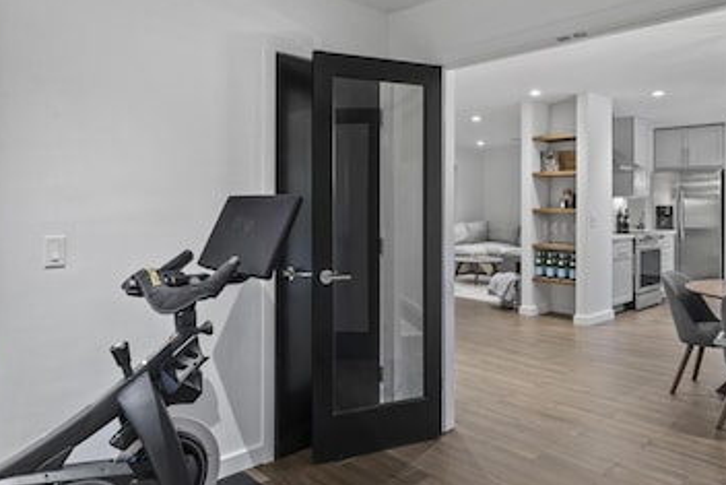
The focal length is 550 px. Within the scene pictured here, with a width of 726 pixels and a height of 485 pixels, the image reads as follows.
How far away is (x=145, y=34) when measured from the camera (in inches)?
95.4

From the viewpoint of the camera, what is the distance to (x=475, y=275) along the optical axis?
993cm

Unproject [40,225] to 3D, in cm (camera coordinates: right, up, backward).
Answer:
(-132, 7, -219)

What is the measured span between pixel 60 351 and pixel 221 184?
103cm

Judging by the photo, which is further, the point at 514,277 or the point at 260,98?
the point at 514,277

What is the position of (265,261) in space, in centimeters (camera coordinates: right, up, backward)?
(-37, -6, -202)

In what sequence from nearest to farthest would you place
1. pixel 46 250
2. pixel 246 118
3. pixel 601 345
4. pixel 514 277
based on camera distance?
pixel 46 250 < pixel 246 118 < pixel 601 345 < pixel 514 277

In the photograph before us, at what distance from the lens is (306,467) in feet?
9.66

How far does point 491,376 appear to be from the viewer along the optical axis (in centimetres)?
454

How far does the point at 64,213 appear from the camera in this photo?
2248mm

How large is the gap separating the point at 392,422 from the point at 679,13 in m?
2.44

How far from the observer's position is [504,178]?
35.7 feet

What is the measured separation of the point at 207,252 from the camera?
7.47ft

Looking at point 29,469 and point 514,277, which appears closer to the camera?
point 29,469

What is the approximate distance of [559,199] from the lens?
7.29 meters

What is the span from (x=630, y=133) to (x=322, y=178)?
6.73 meters

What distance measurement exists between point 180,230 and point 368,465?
5.15 ft

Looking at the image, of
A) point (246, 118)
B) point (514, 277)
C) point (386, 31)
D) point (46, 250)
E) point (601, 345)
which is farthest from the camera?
point (514, 277)

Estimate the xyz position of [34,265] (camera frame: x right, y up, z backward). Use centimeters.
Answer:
(-133, -9, -218)

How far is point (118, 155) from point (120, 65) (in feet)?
1.32

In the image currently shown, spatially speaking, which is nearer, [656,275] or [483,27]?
[483,27]

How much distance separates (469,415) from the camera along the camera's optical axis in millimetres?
3689

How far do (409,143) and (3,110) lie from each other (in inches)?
80.7
